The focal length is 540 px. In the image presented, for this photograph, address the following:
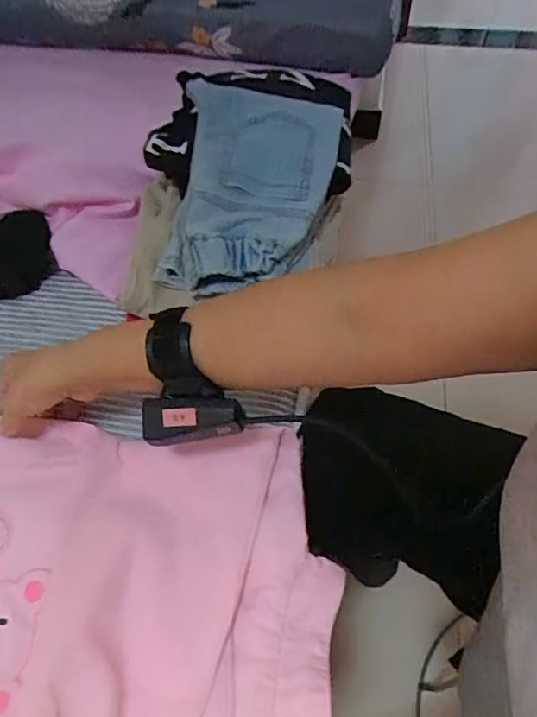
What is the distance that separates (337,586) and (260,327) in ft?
0.65

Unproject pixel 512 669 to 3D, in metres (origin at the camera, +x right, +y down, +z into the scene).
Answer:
(0.131, 0.167, 0.291)

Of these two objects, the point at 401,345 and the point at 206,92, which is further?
the point at 206,92

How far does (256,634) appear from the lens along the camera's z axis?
0.37 m

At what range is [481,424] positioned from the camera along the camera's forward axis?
51.3 centimetres

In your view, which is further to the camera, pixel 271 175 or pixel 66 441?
pixel 271 175

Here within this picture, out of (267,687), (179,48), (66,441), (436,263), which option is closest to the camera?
(436,263)

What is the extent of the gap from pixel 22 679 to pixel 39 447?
0.579 ft

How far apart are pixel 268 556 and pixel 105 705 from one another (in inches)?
5.47

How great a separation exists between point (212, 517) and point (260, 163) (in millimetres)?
336

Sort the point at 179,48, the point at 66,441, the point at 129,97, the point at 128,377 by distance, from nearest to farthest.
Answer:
1. the point at 128,377
2. the point at 66,441
3. the point at 129,97
4. the point at 179,48

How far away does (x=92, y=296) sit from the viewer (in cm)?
58.8

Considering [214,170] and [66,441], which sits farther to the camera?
[214,170]

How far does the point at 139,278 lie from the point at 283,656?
35.0cm

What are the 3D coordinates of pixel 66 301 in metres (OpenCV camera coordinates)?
(-0.221, -0.062, 0.592)

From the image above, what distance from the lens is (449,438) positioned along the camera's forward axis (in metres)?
0.52

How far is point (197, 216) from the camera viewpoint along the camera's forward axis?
505mm

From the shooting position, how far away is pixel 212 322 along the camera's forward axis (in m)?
0.37

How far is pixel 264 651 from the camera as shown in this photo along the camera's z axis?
14.31 inches

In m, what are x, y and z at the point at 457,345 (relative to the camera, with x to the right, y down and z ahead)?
(0.107, -0.008, 0.308)

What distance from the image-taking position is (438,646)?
778 mm

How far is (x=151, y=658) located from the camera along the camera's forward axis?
14.07 inches

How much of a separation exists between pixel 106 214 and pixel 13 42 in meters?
0.63
